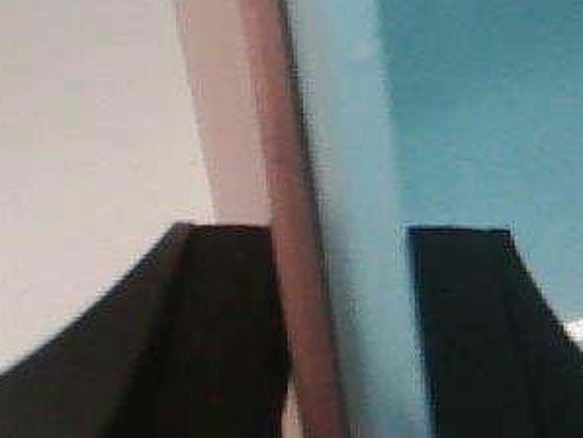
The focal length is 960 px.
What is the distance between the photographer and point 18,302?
338mm

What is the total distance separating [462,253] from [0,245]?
0.249 m

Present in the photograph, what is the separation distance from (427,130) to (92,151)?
0.151 m

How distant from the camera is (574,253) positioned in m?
0.202

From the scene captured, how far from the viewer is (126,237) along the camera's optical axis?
1.118 ft

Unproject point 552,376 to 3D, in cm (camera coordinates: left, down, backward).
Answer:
(-2.3, 1.4, -8.7)

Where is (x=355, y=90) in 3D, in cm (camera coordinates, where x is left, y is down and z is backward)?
(-0.5, -1.0, -7.7)

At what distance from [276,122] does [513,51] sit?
12.4cm

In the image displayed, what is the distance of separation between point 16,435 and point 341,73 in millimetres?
36

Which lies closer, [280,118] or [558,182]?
[280,118]

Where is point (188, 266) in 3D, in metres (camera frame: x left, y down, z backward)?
(0.011, 0.005, -0.105)

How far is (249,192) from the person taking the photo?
0.609 ft

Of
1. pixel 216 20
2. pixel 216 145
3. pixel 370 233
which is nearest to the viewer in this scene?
pixel 370 233

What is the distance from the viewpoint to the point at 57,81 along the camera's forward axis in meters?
0.304

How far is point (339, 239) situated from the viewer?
82 mm

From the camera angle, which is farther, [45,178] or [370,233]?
[45,178]

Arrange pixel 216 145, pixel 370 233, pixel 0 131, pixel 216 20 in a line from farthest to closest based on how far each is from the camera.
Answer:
pixel 0 131
pixel 216 145
pixel 216 20
pixel 370 233

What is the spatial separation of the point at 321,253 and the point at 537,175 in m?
0.125

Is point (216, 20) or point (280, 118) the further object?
point (216, 20)

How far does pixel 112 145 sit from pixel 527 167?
6.26 inches

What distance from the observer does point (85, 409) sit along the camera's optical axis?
77mm

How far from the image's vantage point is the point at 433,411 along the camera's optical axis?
0.081 m

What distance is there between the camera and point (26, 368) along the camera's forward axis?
3.37 inches
